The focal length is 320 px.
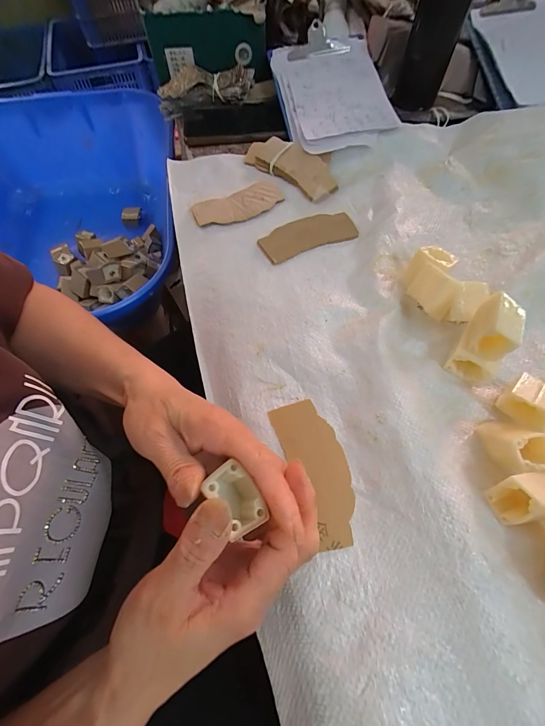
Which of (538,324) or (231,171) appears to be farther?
(231,171)

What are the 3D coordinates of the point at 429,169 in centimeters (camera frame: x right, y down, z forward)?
(20.6, -25.4, 41.5)

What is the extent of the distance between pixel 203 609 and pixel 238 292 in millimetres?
258

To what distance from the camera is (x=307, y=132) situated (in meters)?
0.411

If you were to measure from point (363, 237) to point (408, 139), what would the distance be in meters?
0.196

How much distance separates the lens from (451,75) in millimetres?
511

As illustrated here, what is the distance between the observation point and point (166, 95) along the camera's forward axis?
45.9 centimetres

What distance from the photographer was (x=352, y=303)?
1.059ft

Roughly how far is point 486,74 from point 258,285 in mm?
549

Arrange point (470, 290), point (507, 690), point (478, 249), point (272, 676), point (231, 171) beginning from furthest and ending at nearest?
point (231, 171) > point (478, 249) > point (470, 290) > point (272, 676) > point (507, 690)

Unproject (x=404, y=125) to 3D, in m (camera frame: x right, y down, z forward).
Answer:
(0.181, -0.326, 0.434)

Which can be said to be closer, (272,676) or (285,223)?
(272,676)

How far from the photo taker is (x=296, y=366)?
287mm

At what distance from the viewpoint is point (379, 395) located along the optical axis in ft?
0.868

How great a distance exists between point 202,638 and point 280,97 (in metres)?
0.607

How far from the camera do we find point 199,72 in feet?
1.499

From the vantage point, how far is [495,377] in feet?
0.945

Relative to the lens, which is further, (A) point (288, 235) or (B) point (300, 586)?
(A) point (288, 235)

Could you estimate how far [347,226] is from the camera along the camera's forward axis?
0.369 metres

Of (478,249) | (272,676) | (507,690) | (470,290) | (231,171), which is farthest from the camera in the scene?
(231,171)

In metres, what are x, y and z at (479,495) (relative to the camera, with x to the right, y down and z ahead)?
(0.153, 0.098, 0.234)

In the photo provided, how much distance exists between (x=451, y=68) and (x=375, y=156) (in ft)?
0.884

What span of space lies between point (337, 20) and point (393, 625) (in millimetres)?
725
